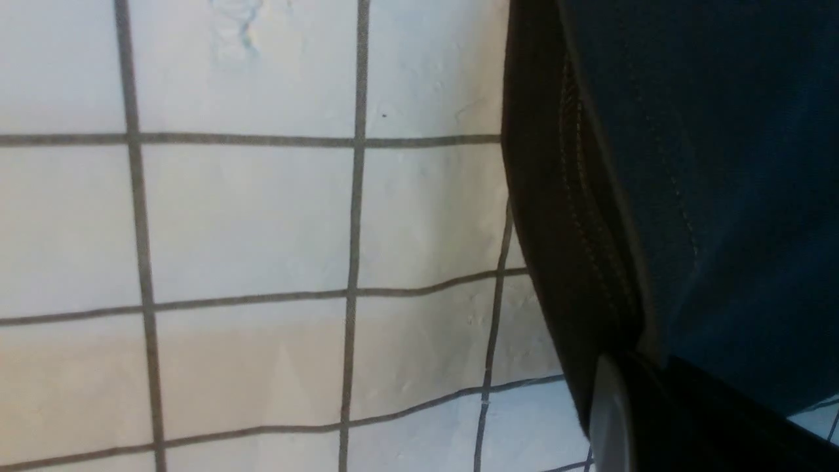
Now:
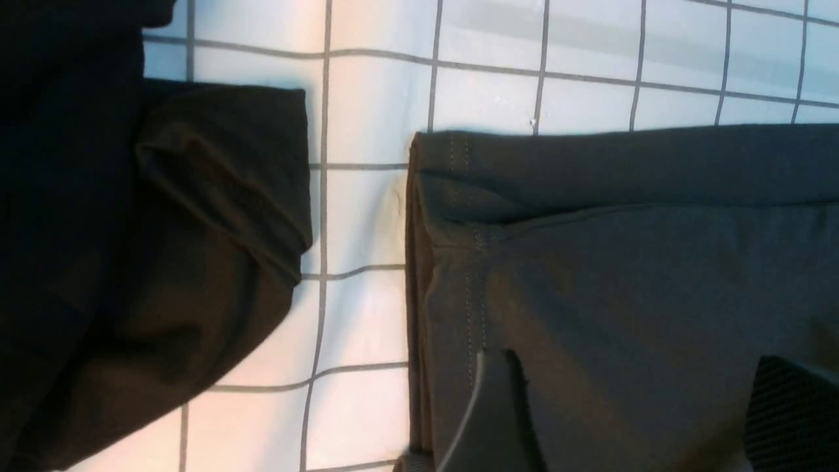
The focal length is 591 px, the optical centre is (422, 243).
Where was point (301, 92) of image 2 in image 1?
out of view
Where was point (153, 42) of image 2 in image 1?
out of view
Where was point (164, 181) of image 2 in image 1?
out of view
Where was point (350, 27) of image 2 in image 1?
out of view
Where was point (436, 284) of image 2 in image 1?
out of view
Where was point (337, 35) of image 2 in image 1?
out of view
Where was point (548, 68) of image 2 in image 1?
out of view
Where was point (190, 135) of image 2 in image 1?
out of view
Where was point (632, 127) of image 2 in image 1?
out of view
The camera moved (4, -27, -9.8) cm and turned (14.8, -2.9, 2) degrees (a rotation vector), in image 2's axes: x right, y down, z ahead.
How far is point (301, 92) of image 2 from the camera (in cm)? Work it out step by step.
Same point in image 1: out of view, so can't triangulate
Depth: about 20.1 cm
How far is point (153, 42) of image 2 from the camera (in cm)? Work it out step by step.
Same point in image 1: out of view, so can't triangulate
Depth: about 18.8 cm
